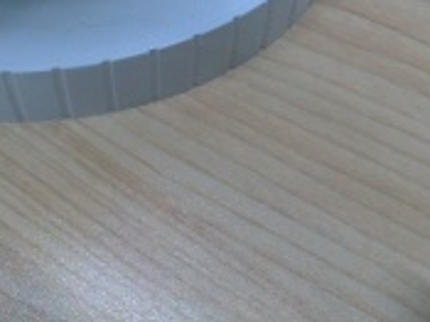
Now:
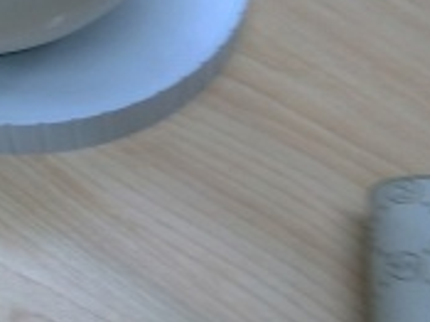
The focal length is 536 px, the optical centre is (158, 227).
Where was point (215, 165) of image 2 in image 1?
[321, 130]
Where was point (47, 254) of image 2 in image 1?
[69, 271]
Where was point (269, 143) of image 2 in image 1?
[401, 95]
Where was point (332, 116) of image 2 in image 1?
out of view
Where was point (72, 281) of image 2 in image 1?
[107, 314]
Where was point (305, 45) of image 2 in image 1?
out of view
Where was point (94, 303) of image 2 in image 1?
out of view
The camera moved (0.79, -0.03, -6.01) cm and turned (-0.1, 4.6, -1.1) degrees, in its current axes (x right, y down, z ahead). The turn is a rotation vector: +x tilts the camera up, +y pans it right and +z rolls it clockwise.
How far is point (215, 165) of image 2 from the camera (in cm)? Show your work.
In image 1: (321, 130)
Lens distortion: small
Without the rotation = (321, 130) rotated by (0.1, -4.6, 1.1) degrees = (277, 134)
Disparity in x = 277 − 215 = 62 px
Pixels from centre = 277 − 158 = 119 px
Depth = (focal length × move right − pixels from centre × move ahead) / disparity = (536 × 0.79 − 119 × (-6.01)) / 62 = (423.44 − (-715.19)) / 62 = 1138.63 / 62 = 18.4 cm
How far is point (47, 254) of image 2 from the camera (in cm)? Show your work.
In image 1: (69, 271)
Lens distortion: small
Without the rotation = (69, 271) rotated by (0.1, -4.6, 1.1) degrees = (23, 269)
Disparity in x = 23 − 47 = -24 px
Pixels from centre = 23 − 158 = -135 px
Depth = (focal length × move right − pixels from centre × move ahead) / disparity = (536 × 0.79 − (-135) × (-6.01)) / (-24) = (423.44 − 811.35) / (-24) = -387.91 / (-24) = 16.2 cm
